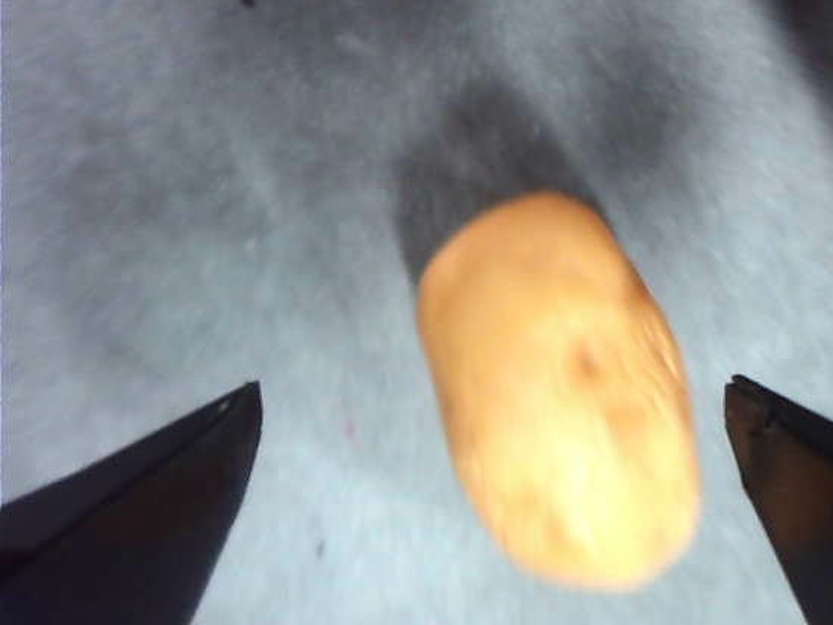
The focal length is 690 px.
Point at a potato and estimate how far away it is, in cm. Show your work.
Pixel: (550, 348)
Edges: (512, 200), (611, 587)
Size in pixels = sqrt((611 - 512)^2 + (587 - 200)^2) = 399 px
Physical size ≈ 8.3 cm
Depth = focal length * physical size / size in pixels = 690 * 8.3 / 399 = 14.4 cm
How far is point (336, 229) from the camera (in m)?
0.18
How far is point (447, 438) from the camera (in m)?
0.15
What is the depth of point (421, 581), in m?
0.19
